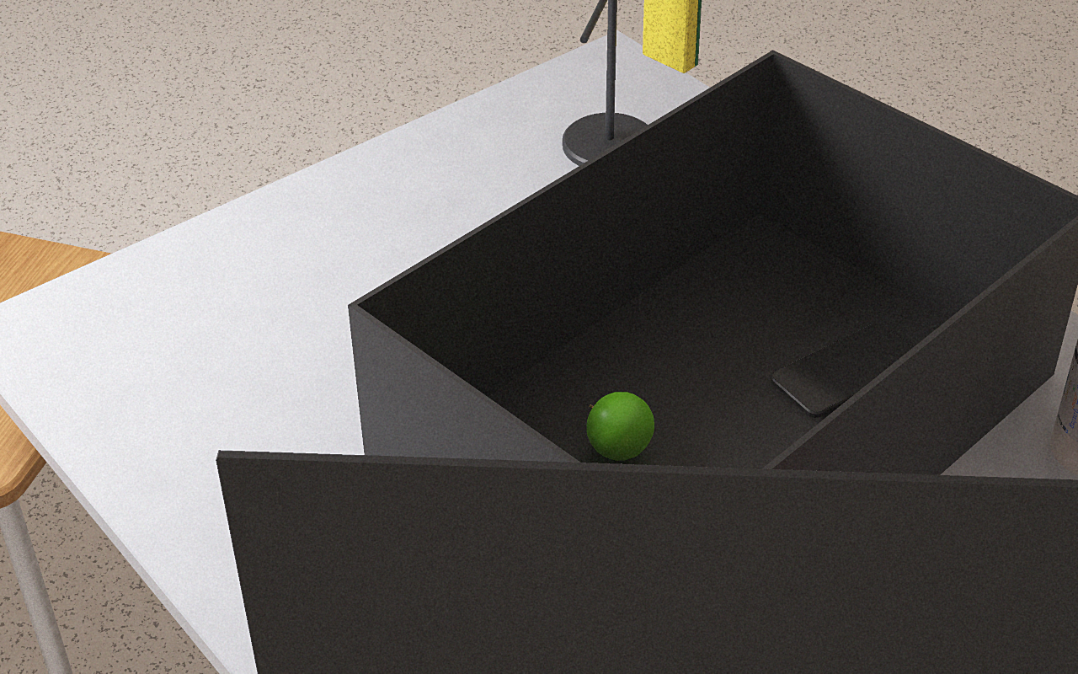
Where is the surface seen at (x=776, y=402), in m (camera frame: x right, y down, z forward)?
(0.244, 0.067, 1.715)

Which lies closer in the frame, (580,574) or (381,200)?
(580,574)

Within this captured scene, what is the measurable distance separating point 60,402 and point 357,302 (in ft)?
1.356

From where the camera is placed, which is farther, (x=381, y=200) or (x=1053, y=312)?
(x=381, y=200)

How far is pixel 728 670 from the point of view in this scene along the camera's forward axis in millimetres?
1061

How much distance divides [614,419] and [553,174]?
49.6 centimetres

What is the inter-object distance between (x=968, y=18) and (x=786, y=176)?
5.809 feet

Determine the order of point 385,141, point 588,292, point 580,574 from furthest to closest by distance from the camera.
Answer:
point 385,141 > point 588,292 > point 580,574

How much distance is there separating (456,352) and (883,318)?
0.484 metres

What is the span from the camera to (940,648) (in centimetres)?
103.5

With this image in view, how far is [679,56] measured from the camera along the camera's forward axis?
201.2 centimetres

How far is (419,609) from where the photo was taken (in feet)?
3.407

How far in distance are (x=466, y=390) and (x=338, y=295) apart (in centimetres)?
47.4

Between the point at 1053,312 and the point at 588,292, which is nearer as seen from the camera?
the point at 1053,312

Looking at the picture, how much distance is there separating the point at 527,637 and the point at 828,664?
190mm

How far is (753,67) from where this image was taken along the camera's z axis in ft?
5.881

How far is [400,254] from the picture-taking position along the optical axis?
6.255 ft

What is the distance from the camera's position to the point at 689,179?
1806mm

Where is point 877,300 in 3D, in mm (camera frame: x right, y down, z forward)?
(372, -40, 1834)

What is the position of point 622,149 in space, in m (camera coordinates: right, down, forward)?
(0.085, -0.189, 1.688)

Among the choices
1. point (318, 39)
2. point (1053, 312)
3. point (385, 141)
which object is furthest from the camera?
point (318, 39)

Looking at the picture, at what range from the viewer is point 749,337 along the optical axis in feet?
5.873

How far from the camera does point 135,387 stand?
1.745 metres
